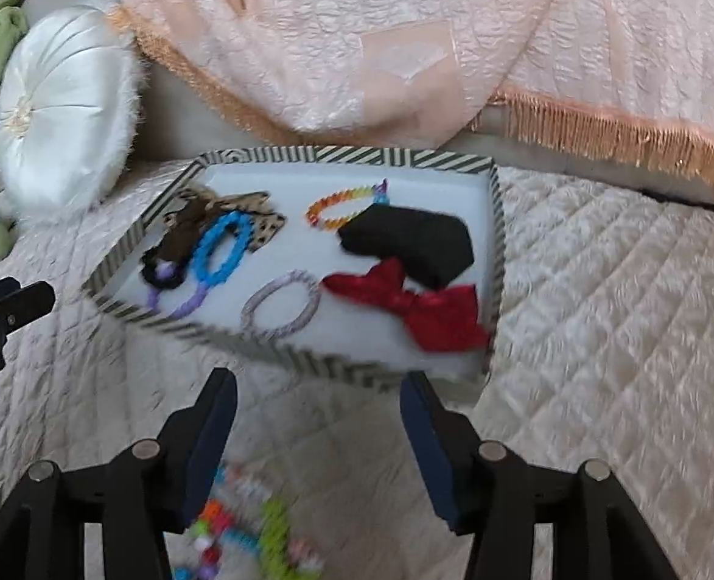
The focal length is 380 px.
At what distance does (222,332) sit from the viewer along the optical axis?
0.22m

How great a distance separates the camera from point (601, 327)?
0.751 ft

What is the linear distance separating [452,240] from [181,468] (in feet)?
0.71

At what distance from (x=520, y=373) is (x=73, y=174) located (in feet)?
1.82

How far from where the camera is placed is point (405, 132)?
0.36 m

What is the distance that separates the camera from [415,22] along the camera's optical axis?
0.952 ft

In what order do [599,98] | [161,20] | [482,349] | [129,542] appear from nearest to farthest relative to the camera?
[129,542]
[482,349]
[599,98]
[161,20]

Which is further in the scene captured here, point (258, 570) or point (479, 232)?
point (479, 232)

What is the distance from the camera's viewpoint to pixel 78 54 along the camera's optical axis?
1.055ft

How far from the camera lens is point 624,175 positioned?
0.33 meters

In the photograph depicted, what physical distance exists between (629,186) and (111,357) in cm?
55.6

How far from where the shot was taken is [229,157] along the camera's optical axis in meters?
0.40

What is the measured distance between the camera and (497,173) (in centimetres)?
30.0

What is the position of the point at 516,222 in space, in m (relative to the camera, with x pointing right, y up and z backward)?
(0.145, 0.059, -0.311)

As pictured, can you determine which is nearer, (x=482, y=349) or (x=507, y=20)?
(x=482, y=349)

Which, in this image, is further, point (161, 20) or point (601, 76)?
point (161, 20)

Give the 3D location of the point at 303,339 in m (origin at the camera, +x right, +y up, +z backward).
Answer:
(-0.036, -0.034, -0.252)

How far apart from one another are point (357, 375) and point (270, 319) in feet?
0.29

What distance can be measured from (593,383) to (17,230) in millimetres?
839

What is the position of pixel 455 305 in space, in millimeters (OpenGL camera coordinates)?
(62, -10, -229)

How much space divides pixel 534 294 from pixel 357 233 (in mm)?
146

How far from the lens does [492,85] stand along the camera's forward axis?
0.29 meters

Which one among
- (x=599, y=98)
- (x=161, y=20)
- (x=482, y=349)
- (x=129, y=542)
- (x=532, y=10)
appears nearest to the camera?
(x=129, y=542)
